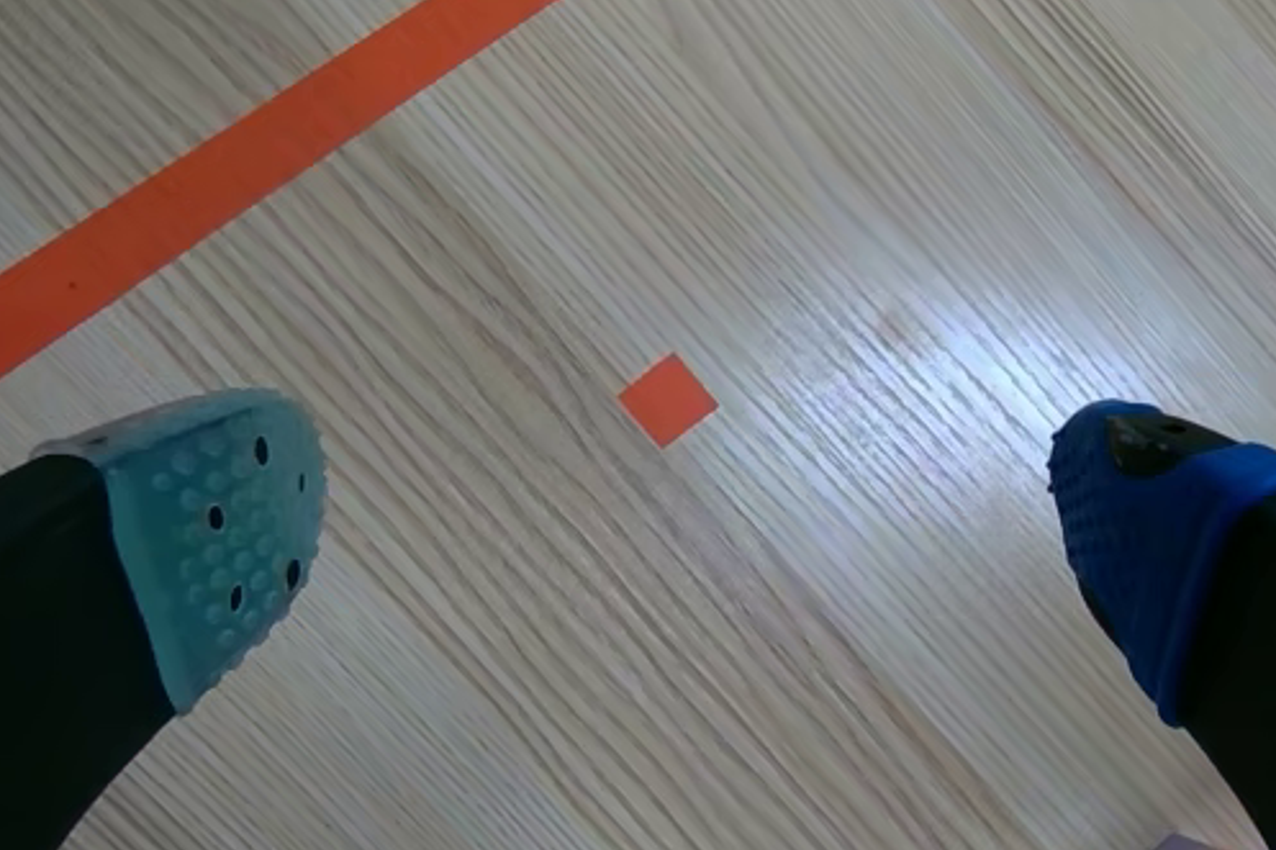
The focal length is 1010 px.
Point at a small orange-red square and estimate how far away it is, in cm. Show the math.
Pixel: (666, 399)
Endpoints: (640, 423), (696, 378)
Span in the image = sqrt((696 - 640)^2 + (423 - 378)^2) = 72 px
Physical span ≈ 2.0 cm
Distance from the camera = focal length * physical span / span in the image = 1010 * 2.0 / 72 = 28.1 cm
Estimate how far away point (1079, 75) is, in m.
0.32
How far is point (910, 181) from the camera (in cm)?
30.2
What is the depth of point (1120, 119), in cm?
32.6
